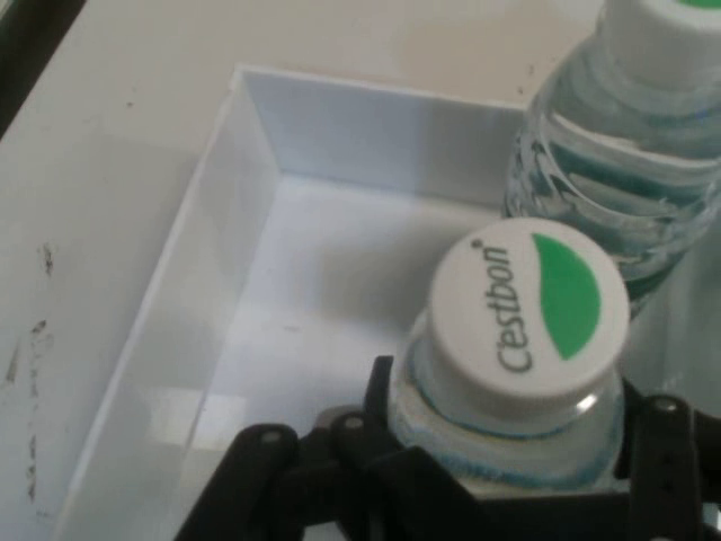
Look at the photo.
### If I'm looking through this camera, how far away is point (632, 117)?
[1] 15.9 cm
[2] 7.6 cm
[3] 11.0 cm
[1]

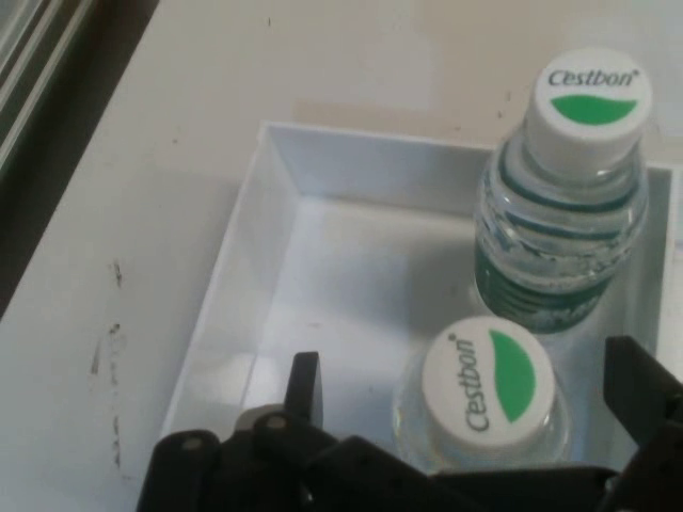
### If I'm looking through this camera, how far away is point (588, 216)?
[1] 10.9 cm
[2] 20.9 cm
[2]

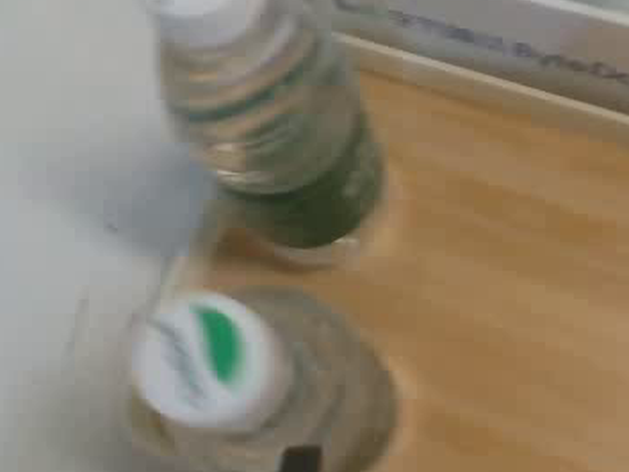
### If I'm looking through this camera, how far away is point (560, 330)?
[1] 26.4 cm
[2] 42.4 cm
[2]

